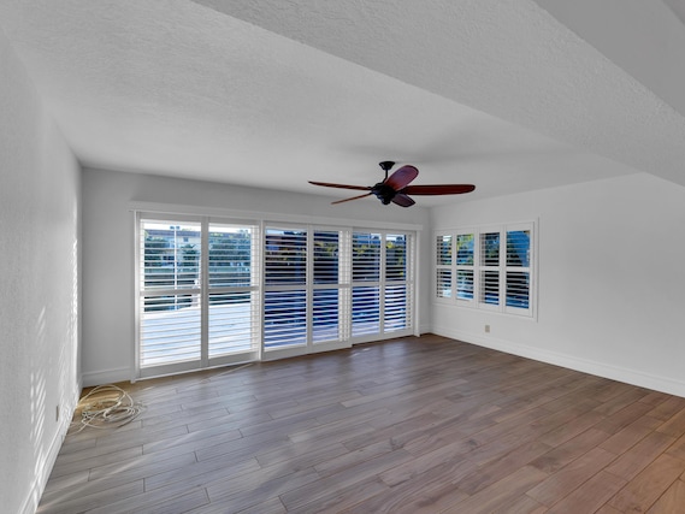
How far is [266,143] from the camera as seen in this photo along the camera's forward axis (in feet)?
9.39

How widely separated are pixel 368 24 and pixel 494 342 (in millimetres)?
5284

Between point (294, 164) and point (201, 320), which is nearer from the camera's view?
point (294, 164)

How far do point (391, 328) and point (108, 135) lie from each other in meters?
4.77

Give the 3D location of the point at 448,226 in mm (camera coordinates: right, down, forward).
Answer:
(1799, -518, 5999)

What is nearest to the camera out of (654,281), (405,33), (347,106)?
(405,33)

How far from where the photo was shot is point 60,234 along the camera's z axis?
2.50m

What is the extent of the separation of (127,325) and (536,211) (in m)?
5.34

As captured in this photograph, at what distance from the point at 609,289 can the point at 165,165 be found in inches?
203

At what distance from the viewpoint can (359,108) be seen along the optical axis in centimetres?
221

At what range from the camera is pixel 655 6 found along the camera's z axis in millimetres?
1207

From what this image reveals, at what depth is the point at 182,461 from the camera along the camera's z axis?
2314 millimetres

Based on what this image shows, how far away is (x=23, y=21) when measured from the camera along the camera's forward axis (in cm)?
134

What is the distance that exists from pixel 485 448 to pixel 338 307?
2.98m

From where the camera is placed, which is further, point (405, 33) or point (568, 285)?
point (568, 285)

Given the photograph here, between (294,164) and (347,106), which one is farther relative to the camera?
(294,164)

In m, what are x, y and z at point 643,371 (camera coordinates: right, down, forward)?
(3.26, 1.24, 3.91)

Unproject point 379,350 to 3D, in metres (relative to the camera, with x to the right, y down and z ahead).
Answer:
(0.54, 1.40, 5.16)

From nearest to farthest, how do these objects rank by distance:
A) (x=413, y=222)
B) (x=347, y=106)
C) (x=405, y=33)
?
(x=405, y=33)
(x=347, y=106)
(x=413, y=222)

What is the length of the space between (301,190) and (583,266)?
3682 millimetres

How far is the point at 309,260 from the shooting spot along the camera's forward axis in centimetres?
498

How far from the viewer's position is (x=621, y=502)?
2.07 metres

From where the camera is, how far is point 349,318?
211 inches
